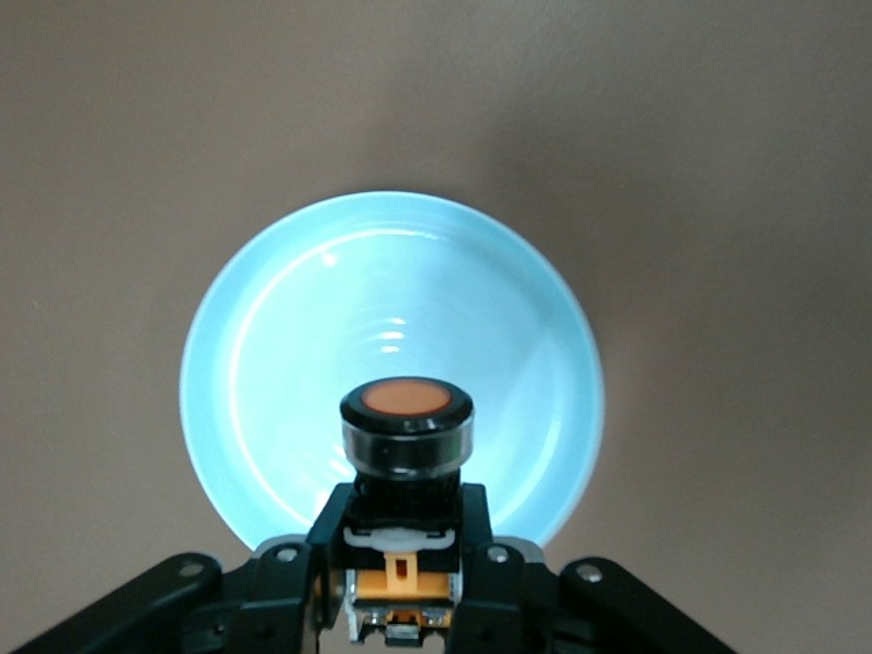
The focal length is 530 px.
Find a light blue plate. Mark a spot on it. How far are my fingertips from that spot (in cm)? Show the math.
Where the fingertips would meet: pixel (407, 532), depth ~ 16.4 cm
Light blue plate: pixel (364, 286), depth ~ 23.9 cm
Ahead = object depth - fingertip depth = 23.9 - 16.4 = 7.5 cm
Right of the fingertips ~ -2.4 cm
Down from the fingertips ~ -8.3 cm
Distance = sqrt(ahead**2 + right**2 + down**2) = sqrt(7.5**2 + (-2.4)**2 + (-8.3)**2) = 11.4 cm
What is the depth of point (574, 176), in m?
0.239
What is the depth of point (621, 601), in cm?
10.0
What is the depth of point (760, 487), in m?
0.253
